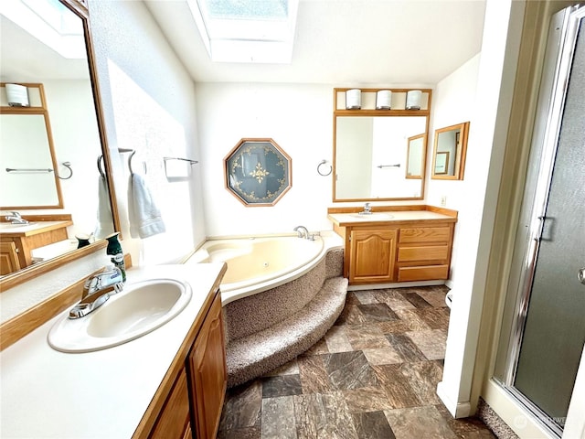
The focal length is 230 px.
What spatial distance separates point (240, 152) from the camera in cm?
274

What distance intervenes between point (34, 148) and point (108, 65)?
0.67m

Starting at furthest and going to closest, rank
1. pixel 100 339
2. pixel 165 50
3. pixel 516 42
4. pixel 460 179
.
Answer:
1. pixel 460 179
2. pixel 165 50
3. pixel 516 42
4. pixel 100 339

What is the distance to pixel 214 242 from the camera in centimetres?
275

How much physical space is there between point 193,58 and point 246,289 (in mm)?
2117

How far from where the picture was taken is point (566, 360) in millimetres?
970

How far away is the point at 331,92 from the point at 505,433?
307 cm

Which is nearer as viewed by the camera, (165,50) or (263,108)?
(165,50)

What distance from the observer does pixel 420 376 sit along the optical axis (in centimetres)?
154

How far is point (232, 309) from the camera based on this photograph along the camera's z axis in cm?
157

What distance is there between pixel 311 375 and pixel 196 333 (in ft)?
3.59

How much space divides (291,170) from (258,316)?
1751 mm

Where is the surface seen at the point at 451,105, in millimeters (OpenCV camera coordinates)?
(1754, -1259, 2531)

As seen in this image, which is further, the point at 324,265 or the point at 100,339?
the point at 324,265

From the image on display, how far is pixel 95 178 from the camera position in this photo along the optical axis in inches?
42.4

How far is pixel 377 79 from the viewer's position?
2611 millimetres

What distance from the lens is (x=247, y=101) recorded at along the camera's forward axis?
265cm

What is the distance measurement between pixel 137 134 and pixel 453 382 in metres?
2.37

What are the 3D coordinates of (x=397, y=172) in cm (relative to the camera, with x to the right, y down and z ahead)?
(134, -60, 294)

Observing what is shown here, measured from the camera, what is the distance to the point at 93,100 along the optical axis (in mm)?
1072

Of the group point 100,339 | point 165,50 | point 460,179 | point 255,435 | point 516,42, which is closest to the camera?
point 100,339

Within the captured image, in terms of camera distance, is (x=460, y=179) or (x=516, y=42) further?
(x=460, y=179)

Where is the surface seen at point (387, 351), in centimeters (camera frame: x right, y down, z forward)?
(72, 101, 175)
